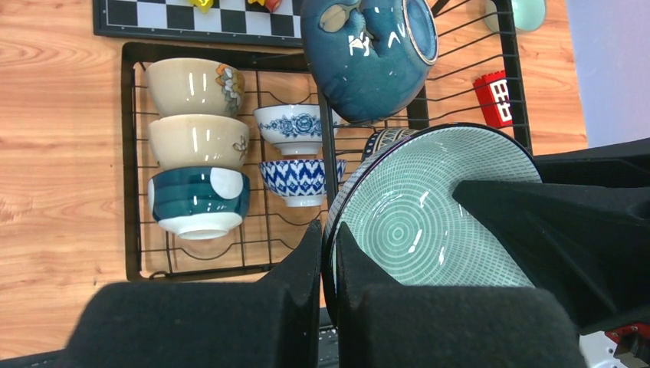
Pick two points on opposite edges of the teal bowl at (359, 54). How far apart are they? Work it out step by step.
Physical span ≈ 9.7 cm
Edges: (307, 62), (435, 62)
Span in pixels = 435 - 307 = 128 px
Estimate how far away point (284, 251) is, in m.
0.472
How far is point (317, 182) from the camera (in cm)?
39.3
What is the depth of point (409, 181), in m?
0.168
